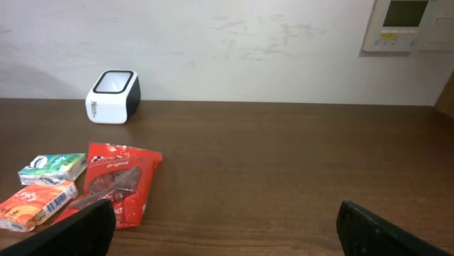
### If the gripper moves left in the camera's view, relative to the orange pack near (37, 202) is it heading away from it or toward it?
Toward it

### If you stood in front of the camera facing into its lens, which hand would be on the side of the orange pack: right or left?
Right

